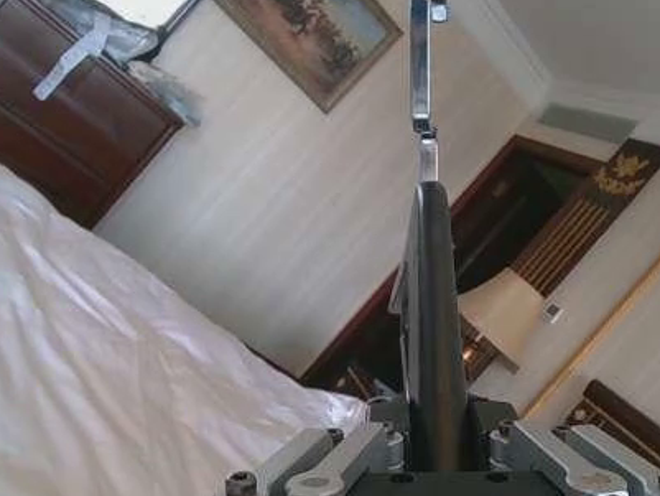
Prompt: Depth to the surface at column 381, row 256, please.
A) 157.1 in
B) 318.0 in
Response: A

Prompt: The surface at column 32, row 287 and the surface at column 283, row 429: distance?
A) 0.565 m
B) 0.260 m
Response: A

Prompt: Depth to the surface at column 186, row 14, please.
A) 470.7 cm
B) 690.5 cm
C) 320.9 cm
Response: C

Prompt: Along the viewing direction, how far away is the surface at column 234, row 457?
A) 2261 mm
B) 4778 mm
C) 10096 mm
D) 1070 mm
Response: D

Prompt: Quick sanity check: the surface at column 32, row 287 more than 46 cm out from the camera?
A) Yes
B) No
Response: A

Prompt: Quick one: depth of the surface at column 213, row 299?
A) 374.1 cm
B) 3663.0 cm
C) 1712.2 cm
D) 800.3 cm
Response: A

